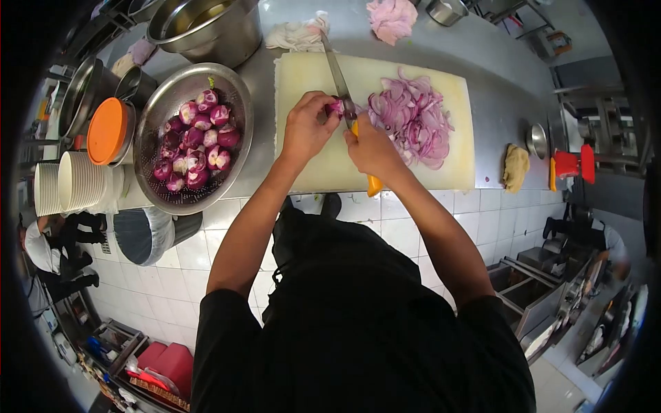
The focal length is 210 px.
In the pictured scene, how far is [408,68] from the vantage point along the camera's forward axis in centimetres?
38.8

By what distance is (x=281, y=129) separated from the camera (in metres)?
0.379

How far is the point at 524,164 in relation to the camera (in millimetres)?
452

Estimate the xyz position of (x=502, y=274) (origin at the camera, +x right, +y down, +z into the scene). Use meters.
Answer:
(1.624, 0.631, 1.524)

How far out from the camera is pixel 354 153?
331 mm

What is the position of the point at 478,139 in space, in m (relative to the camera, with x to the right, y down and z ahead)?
(0.400, -0.198, 0.474)

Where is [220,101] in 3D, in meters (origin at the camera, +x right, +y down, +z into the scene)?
(-0.254, -0.237, 0.363)

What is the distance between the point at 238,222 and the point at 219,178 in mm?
150

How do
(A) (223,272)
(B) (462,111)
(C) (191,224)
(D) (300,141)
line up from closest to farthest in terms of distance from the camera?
(A) (223,272)
(D) (300,141)
(B) (462,111)
(C) (191,224)

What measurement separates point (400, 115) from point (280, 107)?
23.7 cm

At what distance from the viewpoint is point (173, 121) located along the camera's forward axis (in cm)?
32.9

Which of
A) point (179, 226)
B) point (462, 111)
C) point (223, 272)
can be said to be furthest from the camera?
point (179, 226)

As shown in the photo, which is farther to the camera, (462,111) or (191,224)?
(191,224)

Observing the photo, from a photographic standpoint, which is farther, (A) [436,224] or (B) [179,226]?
(B) [179,226]

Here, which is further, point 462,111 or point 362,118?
point 462,111

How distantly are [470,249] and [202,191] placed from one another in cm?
49.8

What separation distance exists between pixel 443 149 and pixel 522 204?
191.6 centimetres

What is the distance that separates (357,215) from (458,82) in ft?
3.428

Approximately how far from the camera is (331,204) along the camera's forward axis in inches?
51.76

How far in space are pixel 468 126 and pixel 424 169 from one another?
17.4 centimetres

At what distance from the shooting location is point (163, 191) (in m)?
0.328

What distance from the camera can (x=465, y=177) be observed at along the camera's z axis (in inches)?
17.11

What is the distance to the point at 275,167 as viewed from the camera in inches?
13.08
